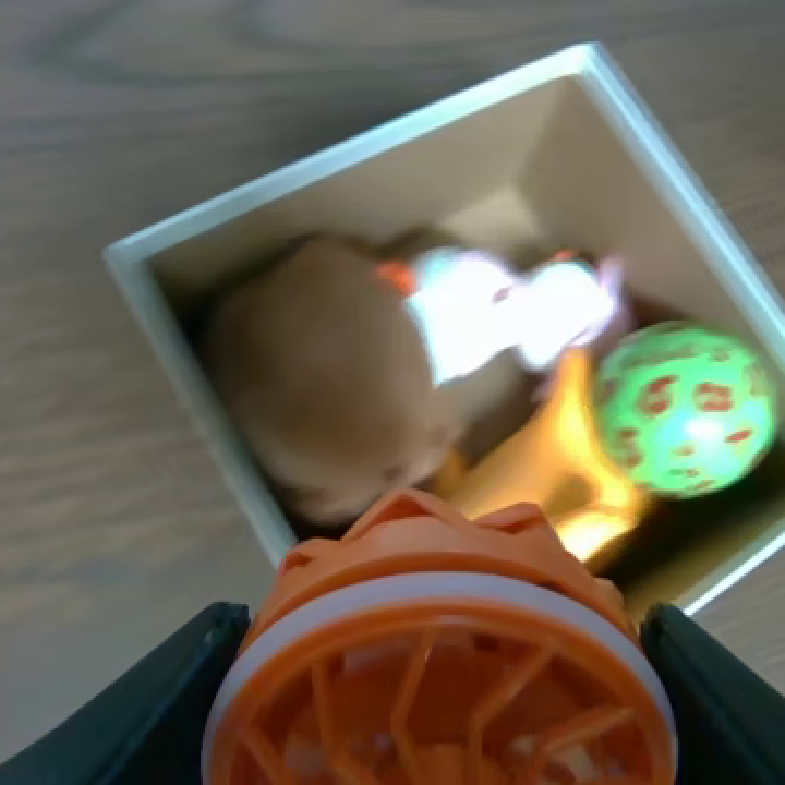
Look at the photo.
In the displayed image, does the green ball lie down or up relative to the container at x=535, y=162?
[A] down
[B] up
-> A
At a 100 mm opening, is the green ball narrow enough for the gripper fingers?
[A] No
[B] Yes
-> B
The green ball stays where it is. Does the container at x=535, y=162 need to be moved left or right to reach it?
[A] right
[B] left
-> A
